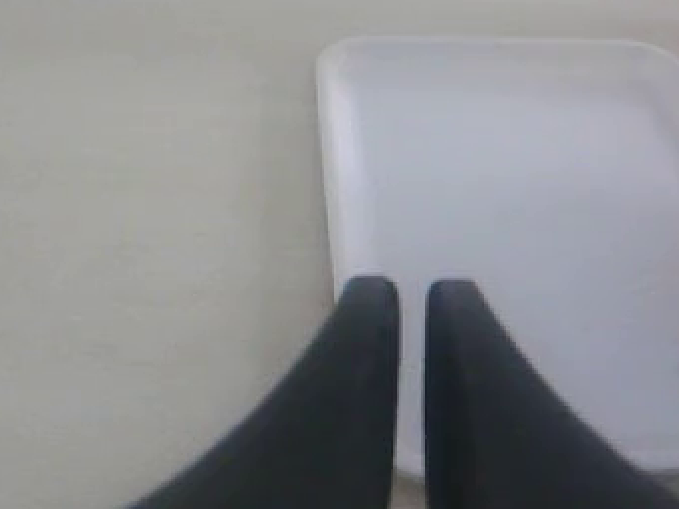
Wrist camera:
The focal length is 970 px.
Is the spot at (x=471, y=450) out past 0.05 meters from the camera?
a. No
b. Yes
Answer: b.
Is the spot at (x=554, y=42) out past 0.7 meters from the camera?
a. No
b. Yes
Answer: a.
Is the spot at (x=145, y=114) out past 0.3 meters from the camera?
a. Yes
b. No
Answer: a.
